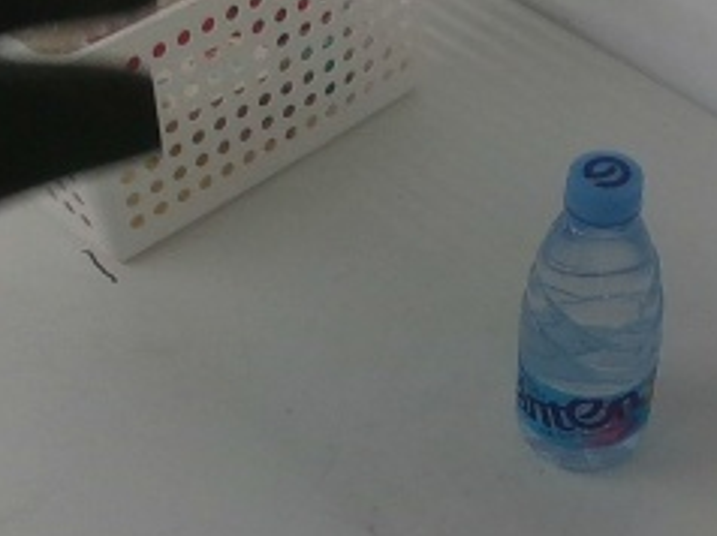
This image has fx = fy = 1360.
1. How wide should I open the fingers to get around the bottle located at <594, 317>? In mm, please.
62 mm.
